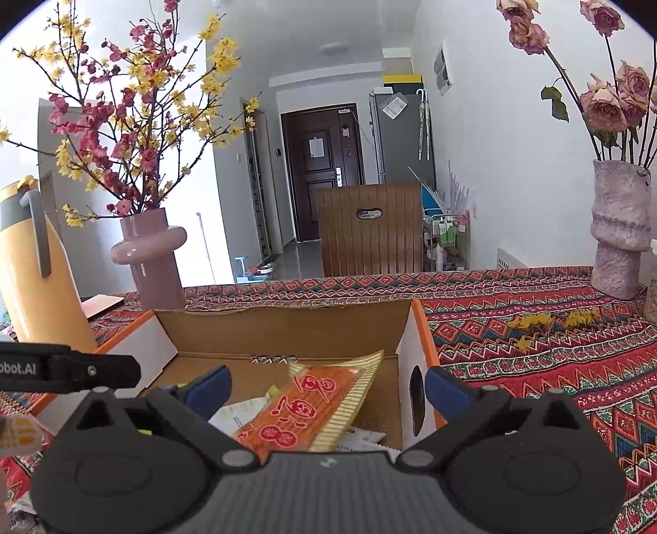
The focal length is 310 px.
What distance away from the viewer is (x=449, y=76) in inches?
59.85

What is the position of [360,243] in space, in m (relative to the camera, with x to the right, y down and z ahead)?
(0.116, -0.195, 1.109)

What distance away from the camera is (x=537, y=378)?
24.6cm

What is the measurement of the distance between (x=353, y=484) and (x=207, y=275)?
3.062 m

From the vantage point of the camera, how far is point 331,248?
1.135 meters

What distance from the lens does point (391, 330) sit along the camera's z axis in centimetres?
31.0

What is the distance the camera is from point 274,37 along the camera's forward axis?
241.6 cm

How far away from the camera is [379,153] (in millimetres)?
2684

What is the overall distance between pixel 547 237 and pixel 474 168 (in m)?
0.874

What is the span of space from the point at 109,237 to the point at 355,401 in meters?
3.578

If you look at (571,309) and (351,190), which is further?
(351,190)

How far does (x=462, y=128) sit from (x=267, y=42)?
8.417 ft

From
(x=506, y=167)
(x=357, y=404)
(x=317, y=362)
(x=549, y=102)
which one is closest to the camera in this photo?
(x=357, y=404)

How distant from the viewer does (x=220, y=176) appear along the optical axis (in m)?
2.588

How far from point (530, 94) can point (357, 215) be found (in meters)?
0.824

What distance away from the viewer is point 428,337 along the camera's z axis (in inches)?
8.79

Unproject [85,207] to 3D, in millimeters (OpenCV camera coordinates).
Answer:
(-2845, -1038, 2605)

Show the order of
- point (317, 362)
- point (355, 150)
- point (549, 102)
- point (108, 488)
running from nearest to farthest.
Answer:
point (108, 488) < point (317, 362) < point (549, 102) < point (355, 150)

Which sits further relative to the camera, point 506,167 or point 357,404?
point 506,167

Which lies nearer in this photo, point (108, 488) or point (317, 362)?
point (108, 488)

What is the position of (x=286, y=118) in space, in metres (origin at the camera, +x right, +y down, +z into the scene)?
(-0.659, -2.731, 4.077)

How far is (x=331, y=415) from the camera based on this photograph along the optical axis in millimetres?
204

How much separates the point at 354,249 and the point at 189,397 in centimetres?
105.9
